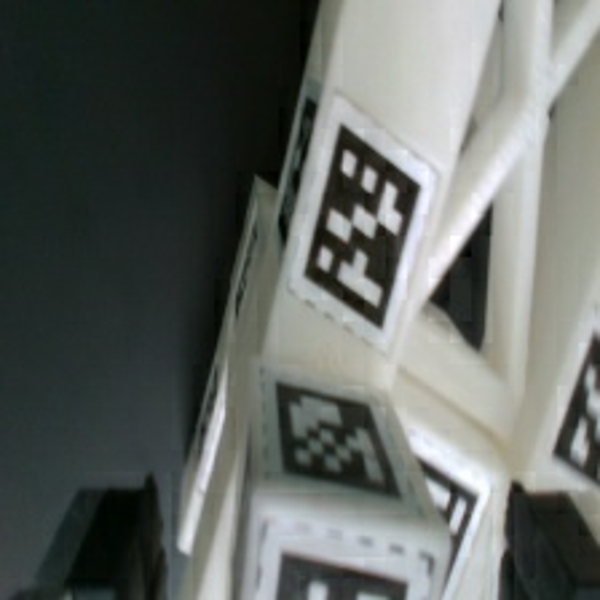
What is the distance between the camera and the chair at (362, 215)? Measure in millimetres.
Around 96 millimetres.
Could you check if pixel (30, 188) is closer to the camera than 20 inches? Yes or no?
Yes.
